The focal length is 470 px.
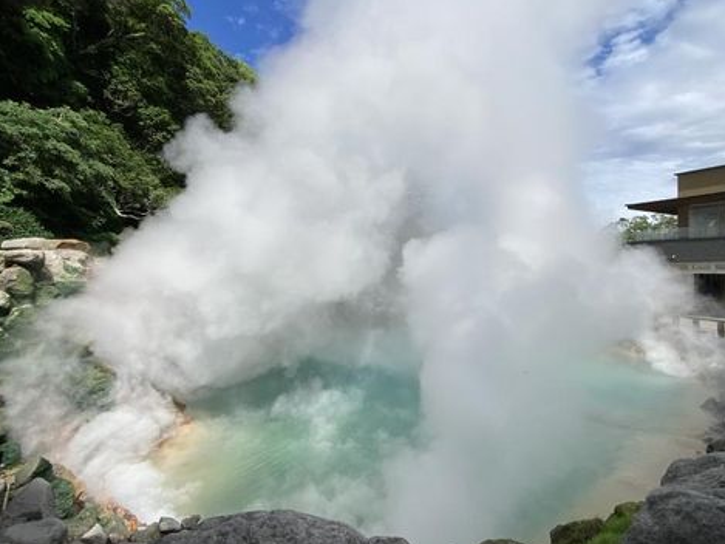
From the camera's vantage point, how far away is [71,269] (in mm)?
9889

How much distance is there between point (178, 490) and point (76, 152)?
31.2 feet

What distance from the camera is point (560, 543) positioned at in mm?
5124

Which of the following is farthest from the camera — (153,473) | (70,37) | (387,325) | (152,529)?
(70,37)

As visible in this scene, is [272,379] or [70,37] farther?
[70,37]

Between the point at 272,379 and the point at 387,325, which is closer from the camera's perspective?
the point at 272,379

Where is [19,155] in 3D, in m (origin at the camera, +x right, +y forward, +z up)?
(-8.24, 11.65, 2.81)

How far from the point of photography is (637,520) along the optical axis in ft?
10.5

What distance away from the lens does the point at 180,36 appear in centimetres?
1813

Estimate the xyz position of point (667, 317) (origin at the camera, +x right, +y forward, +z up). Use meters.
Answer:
(9.68, 14.78, -1.45)

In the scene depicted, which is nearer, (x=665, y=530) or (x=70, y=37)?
(x=665, y=530)

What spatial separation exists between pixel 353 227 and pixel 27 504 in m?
7.34

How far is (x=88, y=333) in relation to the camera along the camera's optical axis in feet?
28.4

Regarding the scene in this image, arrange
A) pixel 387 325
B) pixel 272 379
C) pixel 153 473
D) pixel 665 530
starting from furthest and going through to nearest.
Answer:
pixel 387 325
pixel 272 379
pixel 153 473
pixel 665 530

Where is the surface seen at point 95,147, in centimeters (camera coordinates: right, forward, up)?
(-732, 1321, 342)

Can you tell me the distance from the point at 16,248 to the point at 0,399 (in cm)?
399

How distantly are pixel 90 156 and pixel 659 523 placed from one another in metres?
14.5

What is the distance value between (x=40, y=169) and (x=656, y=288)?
18.5m

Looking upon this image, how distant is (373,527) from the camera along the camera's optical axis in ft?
20.8

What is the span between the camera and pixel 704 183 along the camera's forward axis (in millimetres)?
21101

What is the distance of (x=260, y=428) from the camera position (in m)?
8.75

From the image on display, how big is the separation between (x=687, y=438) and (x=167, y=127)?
17259 millimetres

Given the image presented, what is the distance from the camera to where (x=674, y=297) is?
16.3 metres
